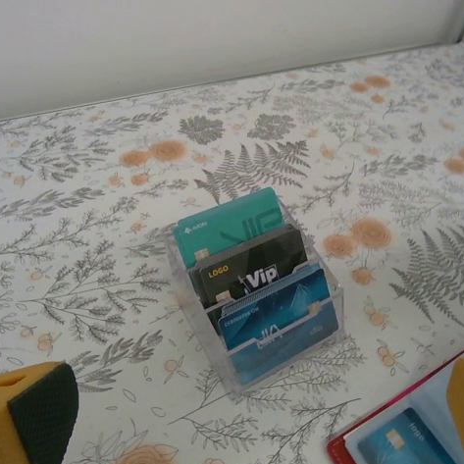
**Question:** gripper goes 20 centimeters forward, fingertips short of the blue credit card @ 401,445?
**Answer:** no

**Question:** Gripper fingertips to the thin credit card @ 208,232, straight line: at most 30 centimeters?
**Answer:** yes

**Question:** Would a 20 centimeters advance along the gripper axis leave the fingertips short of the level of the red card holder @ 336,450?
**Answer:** no

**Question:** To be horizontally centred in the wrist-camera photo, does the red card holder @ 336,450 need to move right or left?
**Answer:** left

